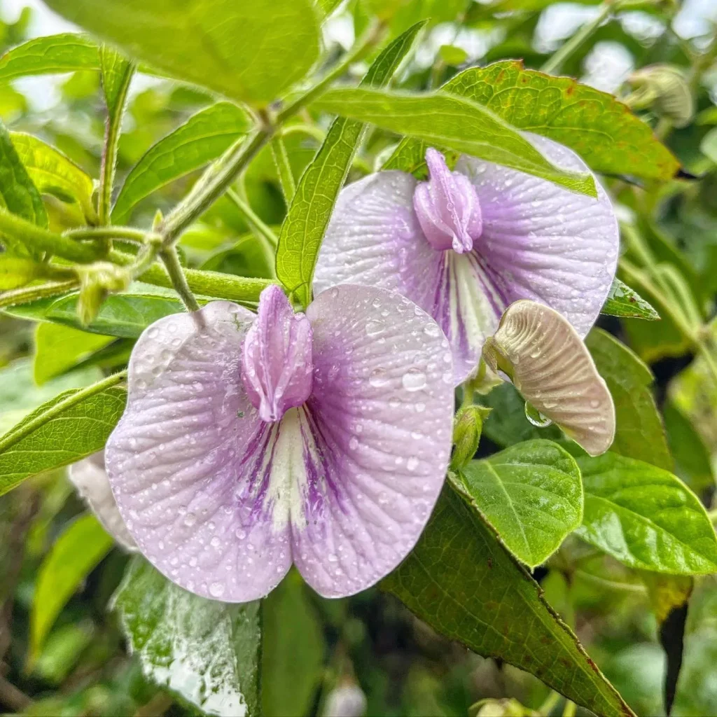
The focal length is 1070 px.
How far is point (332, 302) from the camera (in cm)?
12.8
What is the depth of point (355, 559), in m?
0.120
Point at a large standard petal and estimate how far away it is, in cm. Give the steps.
Pixel: (370, 436)
Edges: (351, 593), (388, 292)
Apparent span = sqrt((388 - 351)^2 + (593 - 292)^2) = 303 px
Real span ≈ 3.5 cm
Depth = focal length * real span / apparent span = 1070 * 3.5 / 303 = 12.4 cm
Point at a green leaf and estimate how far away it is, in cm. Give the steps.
Pixel: (328, 181)
Edges: (282, 282), (416, 24)
Apparent span = sqrt((416 - 282)^2 + (282 - 24)^2) = 291 px
Real span ≈ 3.4 cm
Depth = focal length * real span / apparent span = 1070 * 3.4 / 291 = 12.5 cm
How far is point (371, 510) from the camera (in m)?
0.119
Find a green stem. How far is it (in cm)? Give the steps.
Pixel: (250, 149)
Edges: (159, 233), (381, 26)
Apparent span = sqrt((381 - 159)^2 + (233 - 26)^2) = 304 px
Real span ≈ 3.1 cm
Depth = focal length * real span / apparent span = 1070 * 3.1 / 304 = 10.9 cm
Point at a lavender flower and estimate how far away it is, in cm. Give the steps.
Pixel: (284, 440)
Edges: (120, 509), (450, 374)
Apparent span = sqrt((450 - 120)^2 + (509 - 374)^2) = 357 px
Real span ≈ 4.1 cm
Depth = focal length * real span / apparent span = 1070 * 4.1 / 357 = 12.3 cm
